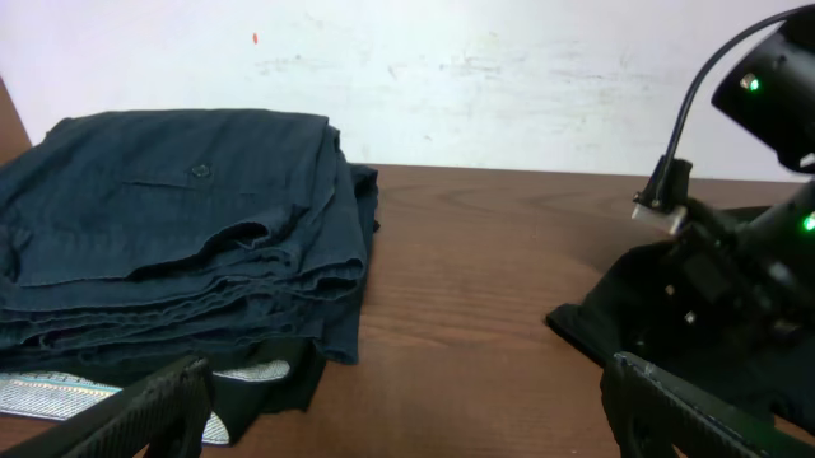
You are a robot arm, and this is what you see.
The black fabric located at <759, 377> — depth? [inches] Return JSON.
=> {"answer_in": 11.6}
Should the jaws be shifted right to match up with the black fabric located at <759, 377>? Return JSON.
=> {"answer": true}
Based on the wrist camera, what up or down move of the end effector aligns it with the black fabric located at <759, 377>? [inches] Return JSON. Use signs: + is up.
=> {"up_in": -6.1}
